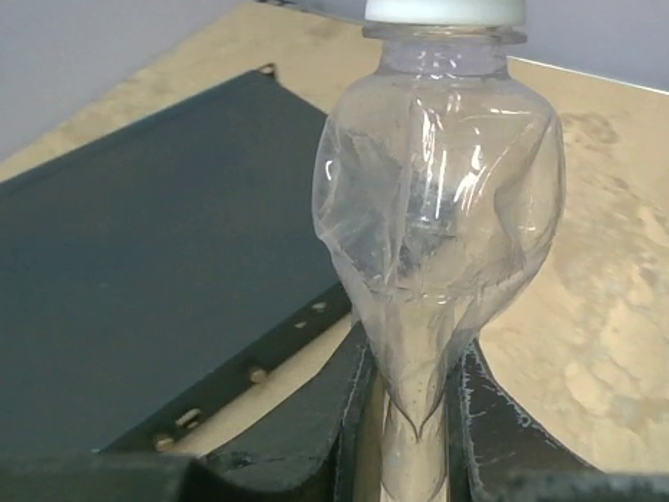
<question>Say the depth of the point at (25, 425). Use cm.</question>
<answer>40.5 cm</answer>
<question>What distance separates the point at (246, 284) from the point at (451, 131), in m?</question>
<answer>0.360 m</answer>
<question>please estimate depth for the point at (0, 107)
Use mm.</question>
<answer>655 mm</answer>
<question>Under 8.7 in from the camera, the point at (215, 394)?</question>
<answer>no</answer>
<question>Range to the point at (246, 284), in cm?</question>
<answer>45.8 cm</answer>
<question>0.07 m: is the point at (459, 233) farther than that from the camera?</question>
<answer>yes</answer>
